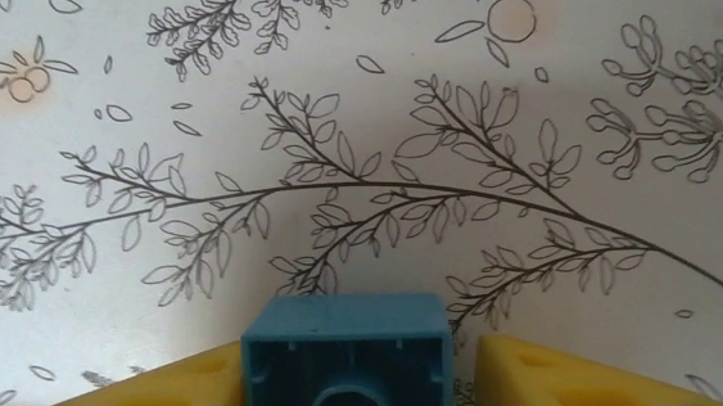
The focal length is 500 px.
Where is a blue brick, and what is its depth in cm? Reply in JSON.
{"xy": [347, 373], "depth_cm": 7.9}
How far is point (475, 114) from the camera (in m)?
0.095
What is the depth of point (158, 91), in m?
0.098
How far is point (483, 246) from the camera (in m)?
0.096
